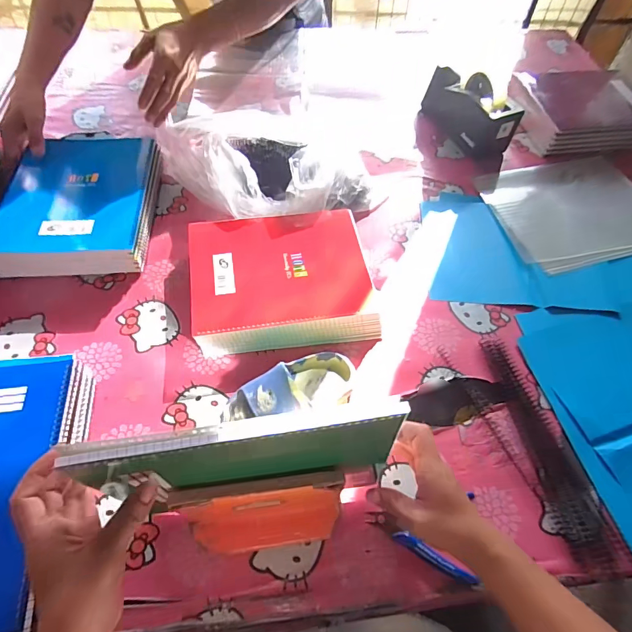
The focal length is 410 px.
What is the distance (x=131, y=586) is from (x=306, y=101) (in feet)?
2.972

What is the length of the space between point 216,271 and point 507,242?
476mm

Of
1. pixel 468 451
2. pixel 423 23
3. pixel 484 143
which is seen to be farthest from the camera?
pixel 423 23

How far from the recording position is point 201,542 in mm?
436

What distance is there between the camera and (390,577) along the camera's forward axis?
427mm

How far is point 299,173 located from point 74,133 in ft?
1.626

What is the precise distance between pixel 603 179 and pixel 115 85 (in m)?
1.074

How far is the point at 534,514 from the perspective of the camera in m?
0.467

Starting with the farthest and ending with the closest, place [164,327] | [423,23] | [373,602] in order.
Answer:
[423,23] > [164,327] > [373,602]

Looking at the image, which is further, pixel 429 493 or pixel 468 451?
pixel 468 451

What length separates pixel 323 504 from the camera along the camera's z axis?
0.453 metres

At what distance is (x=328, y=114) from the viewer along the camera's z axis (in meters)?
0.899

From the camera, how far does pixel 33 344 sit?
56.0 cm

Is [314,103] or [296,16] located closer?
[314,103]

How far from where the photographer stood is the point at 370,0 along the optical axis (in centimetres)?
156.1

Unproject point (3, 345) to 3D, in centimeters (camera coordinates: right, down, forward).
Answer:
(-42.0, 4.0, 55.4)

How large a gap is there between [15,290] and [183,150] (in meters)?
0.342

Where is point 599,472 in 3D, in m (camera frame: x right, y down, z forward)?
(0.339, 0.188, 0.494)

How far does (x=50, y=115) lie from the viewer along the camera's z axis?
819mm

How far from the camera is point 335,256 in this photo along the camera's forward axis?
601 millimetres

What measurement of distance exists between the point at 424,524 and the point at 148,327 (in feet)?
1.407

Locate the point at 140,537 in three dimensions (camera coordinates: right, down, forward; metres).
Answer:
(-0.187, 0.235, 0.438)

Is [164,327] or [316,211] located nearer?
[164,327]
